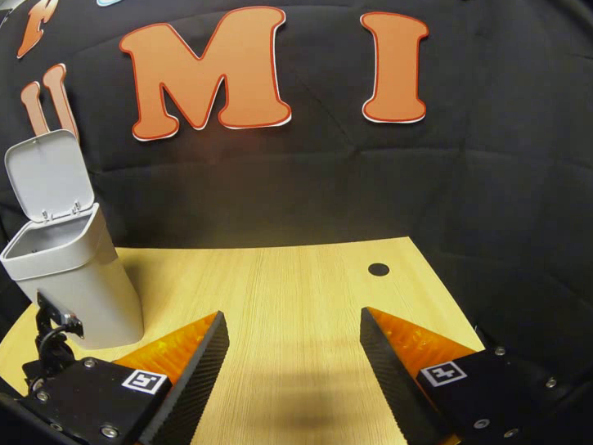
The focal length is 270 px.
Input: is the point at (280, 101) nearer to camera compared to the point at (393, 172)
Output: yep
Input: how far the point at (393, 172) from the point at (429, 151)
Report lengths in millimetres. Use a full sentence.
Output: The actual distance between the point at (393, 172) and the point at (429, 151) is close to 107 millimeters.
Input: Estimate the distance between the camera and the point at (420, 128). Report lengths in millimetres. Use a full sentence.
Output: The point at (420, 128) has a depth from the camera of 512 millimeters.
Input: how far the point at (386, 270) from the point at (420, 128)
Report lengths in millimetres. Use a full sentence.
Output: Measured in 3D, the distance from the point at (386, 270) to the point at (420, 128) is 381 millimeters.
Input: camera to the point at (463, 201) distance pls
Report lengths in millimetres. Use a full sentence.
Output: The distance from the camera to the point at (463, 201) comes out to 628 millimeters.
Input: Estimate the distance that separates the point at (280, 101) and the point at (463, 201). Report lengths in millimetres. Use a full sentence.
Output: The actual distance between the point at (280, 101) and the point at (463, 201) is close to 558 millimeters.
